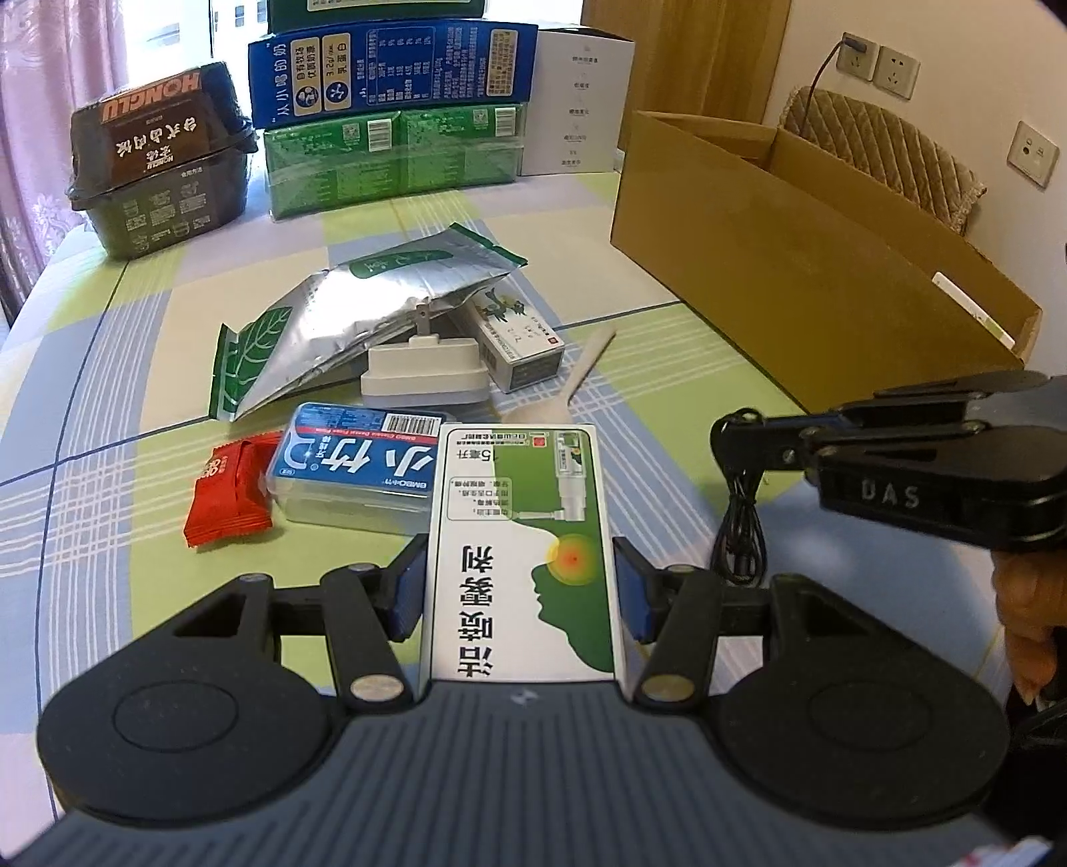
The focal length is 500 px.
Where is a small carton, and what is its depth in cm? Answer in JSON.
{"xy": [520, 567], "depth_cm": 13.6}
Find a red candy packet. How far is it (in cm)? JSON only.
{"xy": [231, 504], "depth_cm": 19.7}
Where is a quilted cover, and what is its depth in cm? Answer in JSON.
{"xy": [868, 137], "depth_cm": 61.0}
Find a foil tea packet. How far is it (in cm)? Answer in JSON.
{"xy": [350, 308], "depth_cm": 24.8}
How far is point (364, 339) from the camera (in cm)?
24.6
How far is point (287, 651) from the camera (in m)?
0.174
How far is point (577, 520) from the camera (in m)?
0.146
